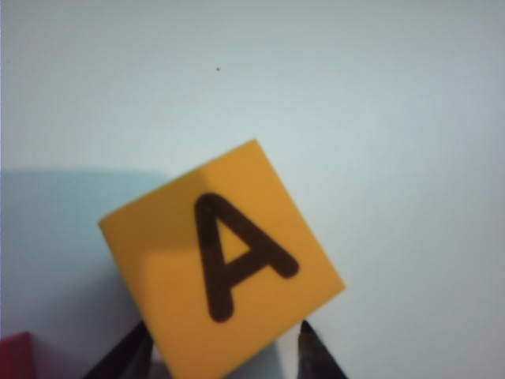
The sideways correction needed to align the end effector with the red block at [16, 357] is 0.067 metres left.
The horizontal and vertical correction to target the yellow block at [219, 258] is 0.000 metres left and 0.024 metres up.
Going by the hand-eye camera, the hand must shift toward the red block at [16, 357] down.
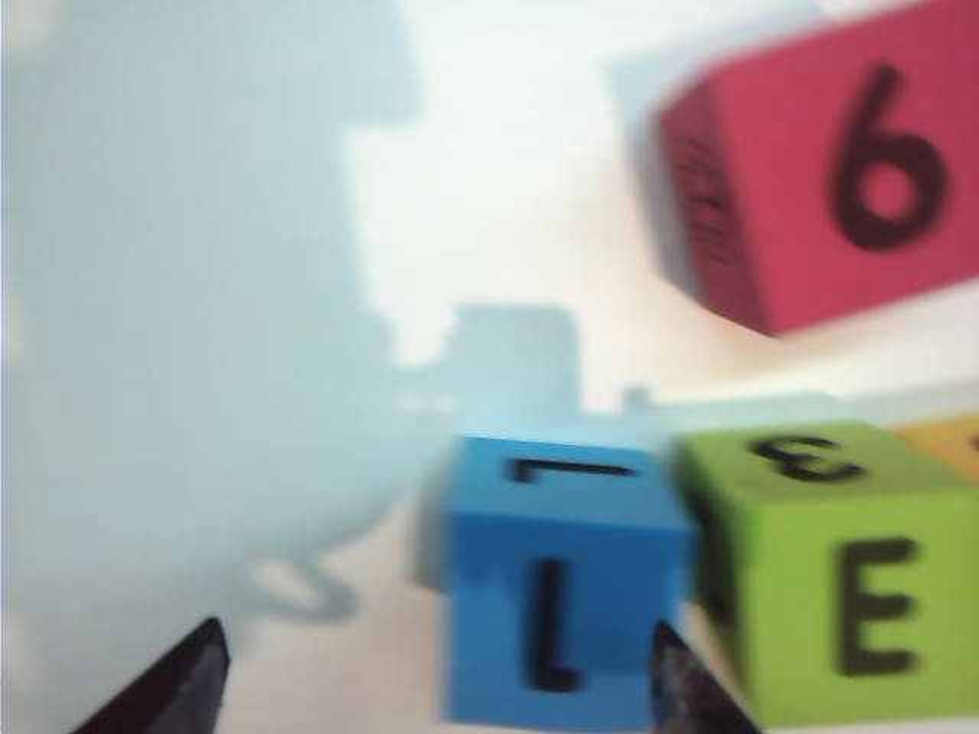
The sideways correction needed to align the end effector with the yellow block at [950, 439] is 0.119 metres right.
